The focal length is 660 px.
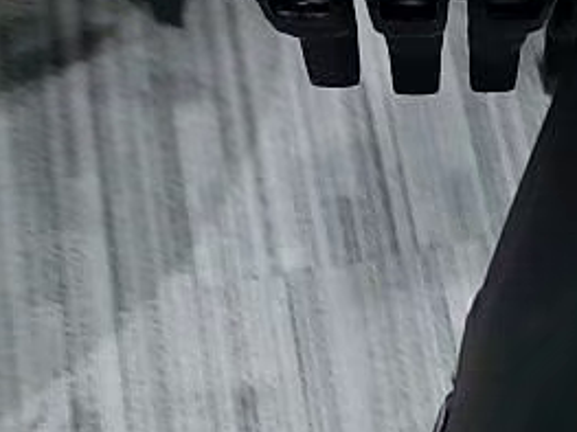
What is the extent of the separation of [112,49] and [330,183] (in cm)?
23.3

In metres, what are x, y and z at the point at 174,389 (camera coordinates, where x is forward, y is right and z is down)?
(0.614, -0.089, 0.144)

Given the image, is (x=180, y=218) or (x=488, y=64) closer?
(x=488, y=64)

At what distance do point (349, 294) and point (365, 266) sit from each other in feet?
0.095

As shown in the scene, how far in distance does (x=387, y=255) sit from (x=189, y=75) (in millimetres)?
250

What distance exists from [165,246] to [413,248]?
21.8 centimetres

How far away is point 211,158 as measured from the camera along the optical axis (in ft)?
2.129

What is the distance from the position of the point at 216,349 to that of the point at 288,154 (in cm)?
18.3

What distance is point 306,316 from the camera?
24.35 inches

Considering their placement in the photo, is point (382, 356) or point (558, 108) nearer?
point (558, 108)

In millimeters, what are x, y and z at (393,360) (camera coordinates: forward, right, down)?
(607, 95, 131)

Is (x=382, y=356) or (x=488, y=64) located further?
(x=382, y=356)

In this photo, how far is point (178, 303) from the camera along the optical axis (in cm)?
62.7

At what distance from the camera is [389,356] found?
1.991 feet

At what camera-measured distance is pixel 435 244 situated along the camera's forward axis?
623 millimetres

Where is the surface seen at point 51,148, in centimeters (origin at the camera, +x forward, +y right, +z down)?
(65.5, -19.8, -6.1)

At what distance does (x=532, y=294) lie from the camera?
0.196 feet

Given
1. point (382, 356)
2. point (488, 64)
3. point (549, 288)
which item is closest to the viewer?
point (549, 288)

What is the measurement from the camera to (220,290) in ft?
2.057

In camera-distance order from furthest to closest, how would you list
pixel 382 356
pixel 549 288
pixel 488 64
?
pixel 382 356, pixel 488 64, pixel 549 288

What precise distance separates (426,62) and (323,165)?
1.607 feet

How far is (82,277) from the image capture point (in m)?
0.634

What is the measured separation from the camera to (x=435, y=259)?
0.621 m
